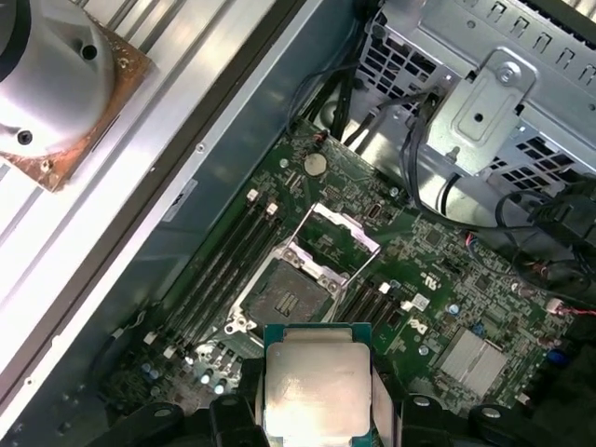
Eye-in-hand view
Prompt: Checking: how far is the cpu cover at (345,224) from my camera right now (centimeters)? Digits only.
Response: 32.4

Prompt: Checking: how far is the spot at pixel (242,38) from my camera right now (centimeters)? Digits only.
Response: 35.7

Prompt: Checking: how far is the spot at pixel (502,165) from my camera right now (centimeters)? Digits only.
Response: 31.9

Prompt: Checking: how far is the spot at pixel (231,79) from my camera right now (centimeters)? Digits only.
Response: 17.9

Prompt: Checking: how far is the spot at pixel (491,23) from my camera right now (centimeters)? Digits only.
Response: 25.1

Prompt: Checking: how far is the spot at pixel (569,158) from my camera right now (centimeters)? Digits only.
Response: 25.4

